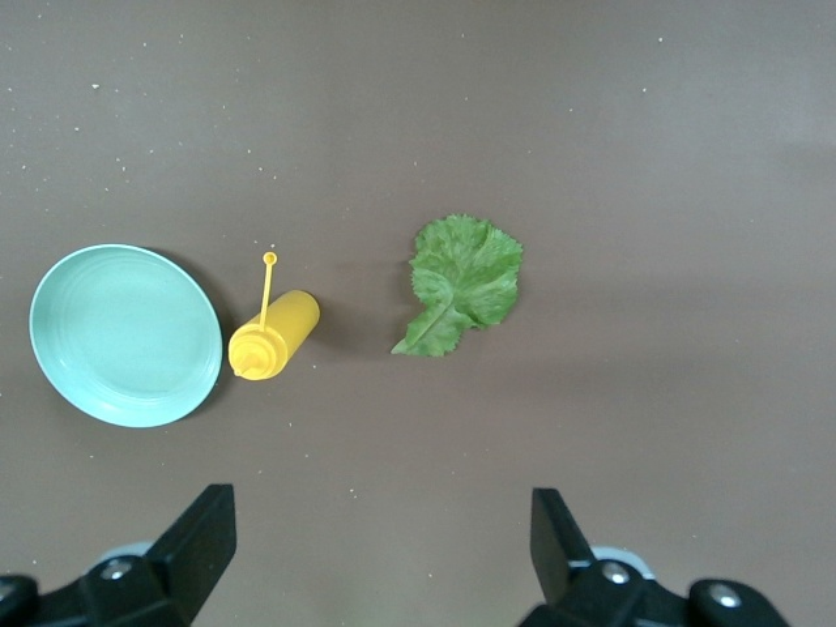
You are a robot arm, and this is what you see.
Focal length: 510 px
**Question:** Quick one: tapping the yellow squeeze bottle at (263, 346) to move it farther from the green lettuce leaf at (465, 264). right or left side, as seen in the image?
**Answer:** right

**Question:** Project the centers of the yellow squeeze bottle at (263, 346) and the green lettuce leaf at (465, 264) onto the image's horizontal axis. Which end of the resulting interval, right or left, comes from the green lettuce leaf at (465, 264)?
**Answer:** right

